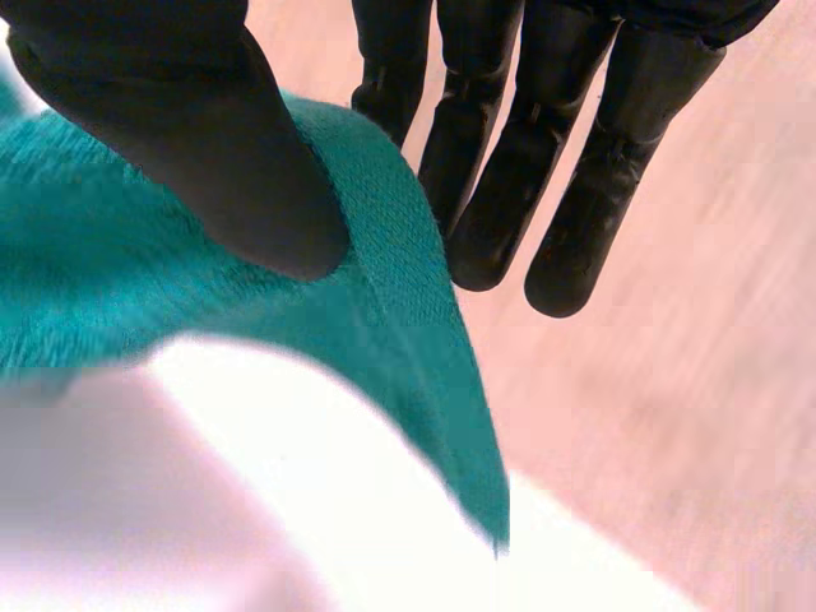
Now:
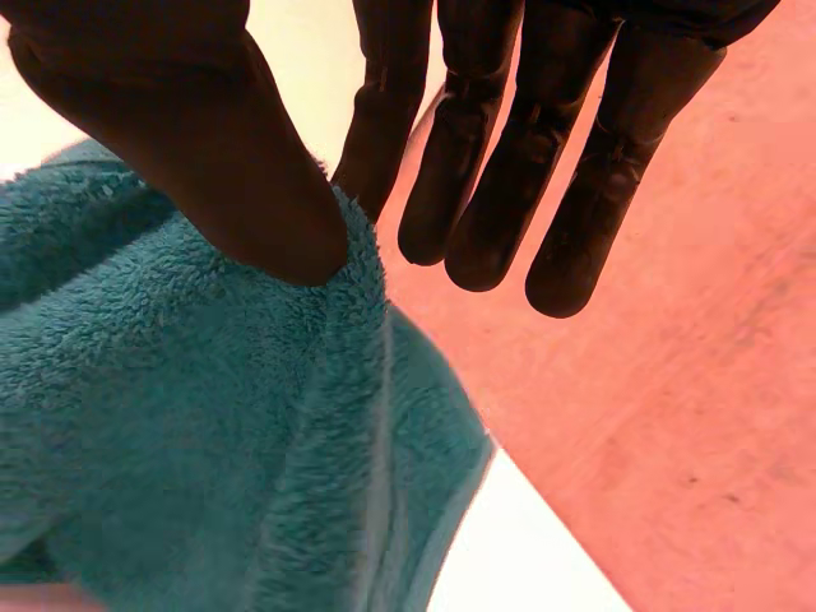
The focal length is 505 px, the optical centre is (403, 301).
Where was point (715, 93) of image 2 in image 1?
out of view
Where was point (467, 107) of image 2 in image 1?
moved
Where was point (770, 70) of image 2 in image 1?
out of view
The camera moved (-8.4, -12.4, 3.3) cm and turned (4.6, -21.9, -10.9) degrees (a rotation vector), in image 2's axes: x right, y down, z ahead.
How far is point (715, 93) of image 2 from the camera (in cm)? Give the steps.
Same point in image 1: out of view, so can't triangulate
Depth by eye ≈ 57.9 cm
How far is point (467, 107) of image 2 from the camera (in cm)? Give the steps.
Same point in image 1: it moved, so can't triangulate
Depth by eye ≈ 13.8 cm
